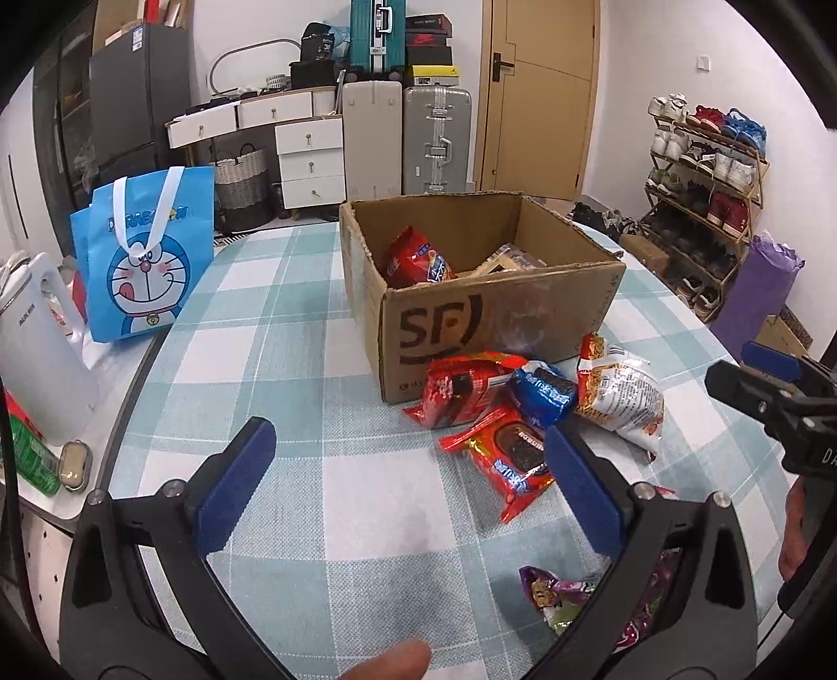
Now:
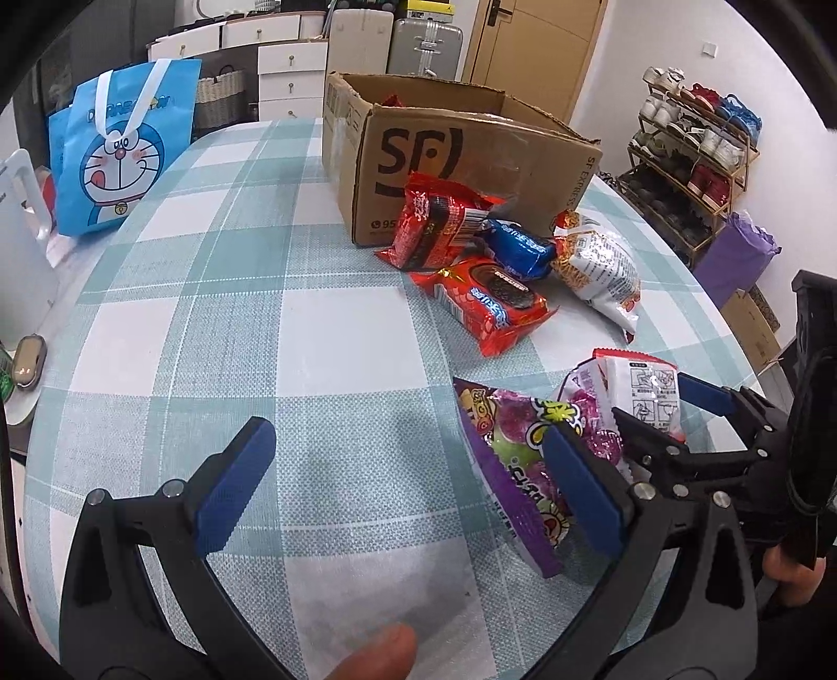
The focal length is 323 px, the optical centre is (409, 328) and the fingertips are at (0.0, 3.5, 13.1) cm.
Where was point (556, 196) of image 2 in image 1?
[581, 317]
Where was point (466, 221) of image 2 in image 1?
[490, 389]
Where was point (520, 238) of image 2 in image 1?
[544, 389]
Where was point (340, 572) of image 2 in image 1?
out of view
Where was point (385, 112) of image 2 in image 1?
[400, 295]
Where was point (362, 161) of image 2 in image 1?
[383, 340]
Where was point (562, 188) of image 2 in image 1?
[587, 309]
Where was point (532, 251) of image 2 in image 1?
[555, 403]
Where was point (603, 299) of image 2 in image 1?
[626, 428]
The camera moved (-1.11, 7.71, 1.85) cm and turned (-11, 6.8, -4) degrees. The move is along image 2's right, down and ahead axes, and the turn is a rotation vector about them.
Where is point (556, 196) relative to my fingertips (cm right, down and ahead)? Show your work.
Match in image 1: (581, 317)
Lens distortion: too large to triangulate
Depth by eye ~ 27.0 cm
Right of the camera ~ 14.2 cm
Down from the camera ~ -12.7 cm
From the fingertips = (right, down, depth) - fingertips = (14.2, -12.7, 27.0) - (0.0, 3.5, 13.1) = (14.2, -16.2, 13.9) cm
Is that point where the fingertips would close? no
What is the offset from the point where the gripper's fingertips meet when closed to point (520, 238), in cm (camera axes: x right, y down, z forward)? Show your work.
Match in image 1: (544, 389)
Lens distortion: too large to triangulate
Depth by eye ~ 23.3 cm
Right of the camera ~ 8.6 cm
Down from the camera ~ -7.0 cm
From the fingertips = (right, down, depth) - fingertips = (8.6, -7.0, 23.3) - (0.0, 3.5, 13.1) = (8.6, -10.5, 10.2) cm
Is that point where the fingertips would close? no
